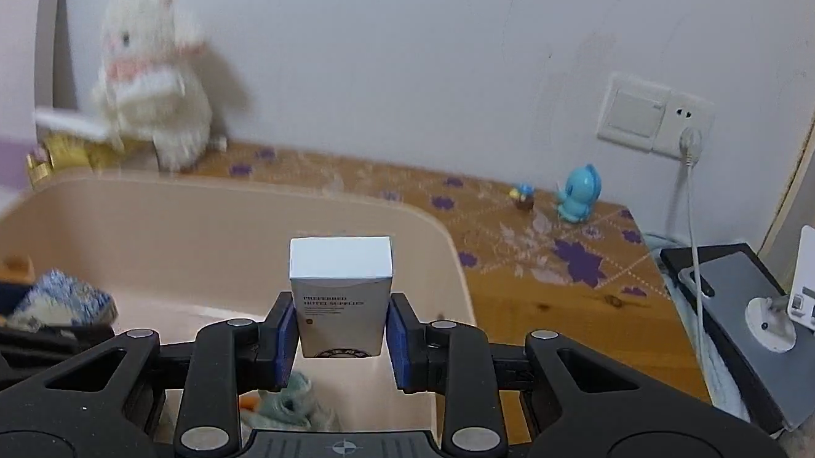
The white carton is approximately 2.7 cm in width.
